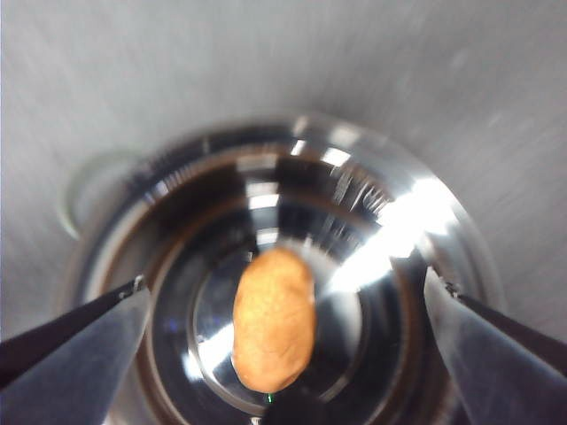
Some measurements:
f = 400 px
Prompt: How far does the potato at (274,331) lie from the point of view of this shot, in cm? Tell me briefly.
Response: Close to 23.6 centimetres.

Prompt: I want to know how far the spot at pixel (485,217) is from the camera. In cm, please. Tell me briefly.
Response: Estimated at 38.5 centimetres.

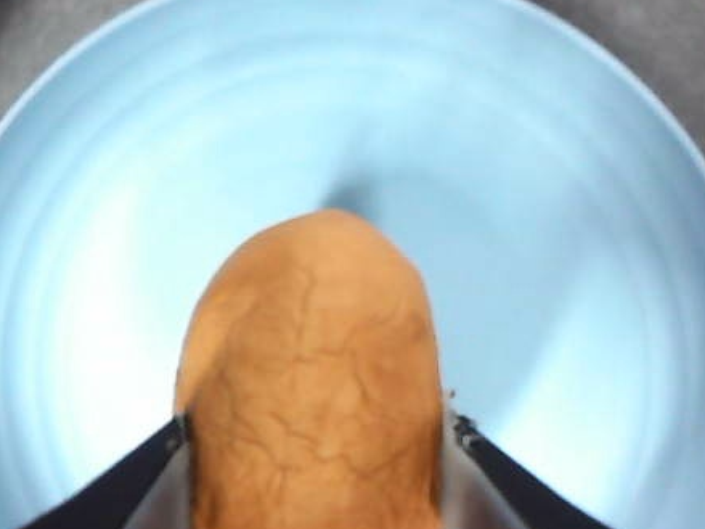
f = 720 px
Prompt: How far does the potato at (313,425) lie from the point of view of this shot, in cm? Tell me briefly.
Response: Close to 11.4 centimetres.

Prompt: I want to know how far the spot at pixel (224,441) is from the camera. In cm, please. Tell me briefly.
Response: Estimated at 11.6 centimetres.

